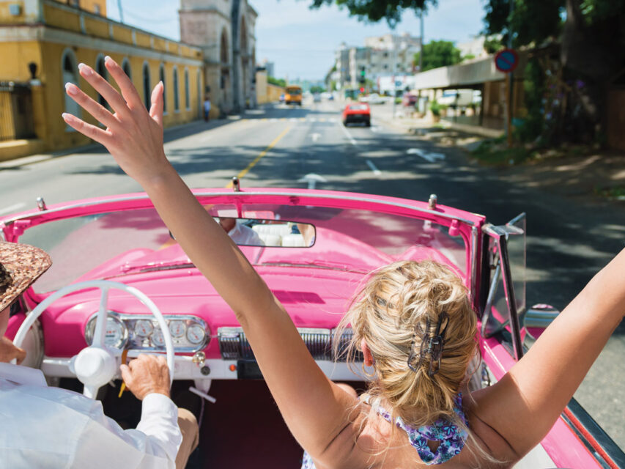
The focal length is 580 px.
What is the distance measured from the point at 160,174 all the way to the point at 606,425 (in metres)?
3.53

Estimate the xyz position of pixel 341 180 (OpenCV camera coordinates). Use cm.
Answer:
(68, -127, 1384)

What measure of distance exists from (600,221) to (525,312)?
25.4 feet

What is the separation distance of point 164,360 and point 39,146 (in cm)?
2174

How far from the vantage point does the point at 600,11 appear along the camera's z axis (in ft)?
41.6

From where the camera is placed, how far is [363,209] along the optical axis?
280cm

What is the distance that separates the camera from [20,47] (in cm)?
2240

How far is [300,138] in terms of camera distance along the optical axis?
27.7m

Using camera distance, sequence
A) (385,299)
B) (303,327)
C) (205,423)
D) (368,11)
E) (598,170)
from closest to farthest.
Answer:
(385,299) < (303,327) < (205,423) < (598,170) < (368,11)

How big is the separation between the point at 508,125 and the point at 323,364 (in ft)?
60.1

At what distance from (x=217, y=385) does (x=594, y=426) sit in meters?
2.05

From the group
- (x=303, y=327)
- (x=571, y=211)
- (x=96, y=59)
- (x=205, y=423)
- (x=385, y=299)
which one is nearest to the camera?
(x=385, y=299)

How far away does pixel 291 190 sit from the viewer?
2777mm

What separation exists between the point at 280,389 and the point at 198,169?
14659 mm

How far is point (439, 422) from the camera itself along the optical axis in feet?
4.48

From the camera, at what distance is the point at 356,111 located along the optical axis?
3819 centimetres

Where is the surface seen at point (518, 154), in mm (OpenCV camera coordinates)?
(5944, -2329, 17352)

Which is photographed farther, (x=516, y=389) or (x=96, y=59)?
(x=96, y=59)

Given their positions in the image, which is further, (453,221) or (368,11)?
(368,11)

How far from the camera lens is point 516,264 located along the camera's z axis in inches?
240

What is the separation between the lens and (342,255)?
312 cm

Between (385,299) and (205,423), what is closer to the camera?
(385,299)

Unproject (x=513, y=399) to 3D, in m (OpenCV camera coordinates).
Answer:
(0.48, 0.40, 1.44)
